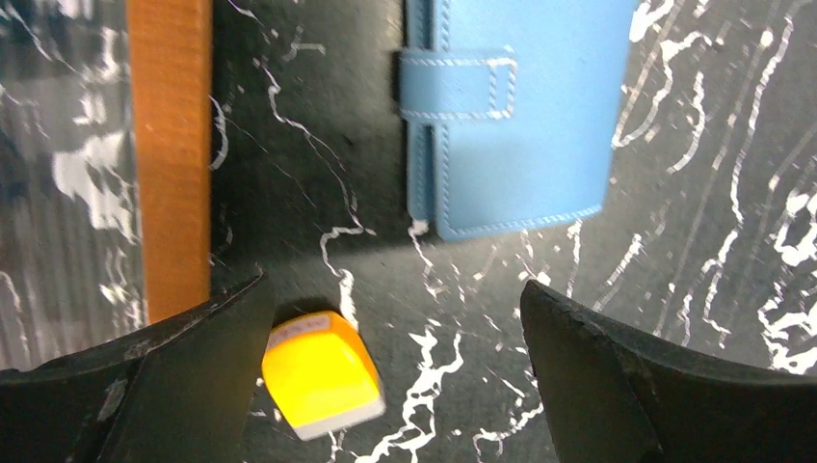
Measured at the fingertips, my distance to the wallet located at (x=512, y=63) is 83 mm.
